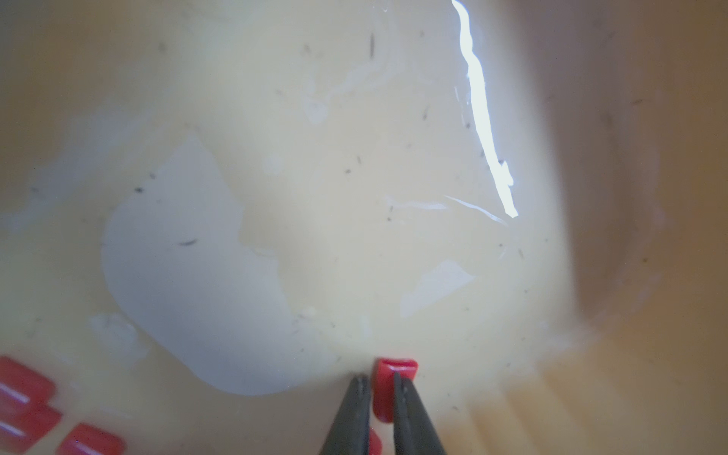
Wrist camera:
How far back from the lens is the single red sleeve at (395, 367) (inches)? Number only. 3.3
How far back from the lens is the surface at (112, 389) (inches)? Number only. 3.0
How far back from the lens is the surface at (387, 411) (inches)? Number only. 3.5
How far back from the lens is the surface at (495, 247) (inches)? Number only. 3.0
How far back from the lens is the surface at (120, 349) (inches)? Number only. 2.8
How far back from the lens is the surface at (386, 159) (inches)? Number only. 2.6
